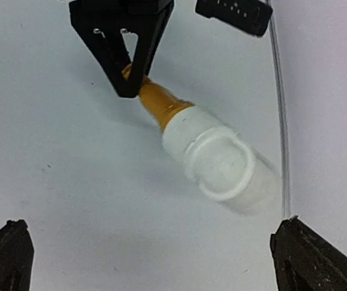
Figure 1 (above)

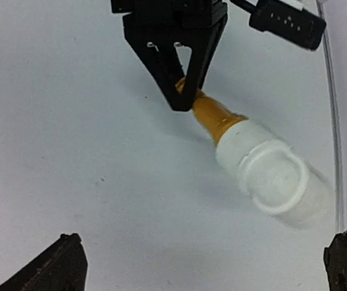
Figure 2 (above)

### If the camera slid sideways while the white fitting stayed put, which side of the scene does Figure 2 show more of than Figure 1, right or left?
left

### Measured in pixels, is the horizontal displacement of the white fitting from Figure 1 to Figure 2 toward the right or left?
right

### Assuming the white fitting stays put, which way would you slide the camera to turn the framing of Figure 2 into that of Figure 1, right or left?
right

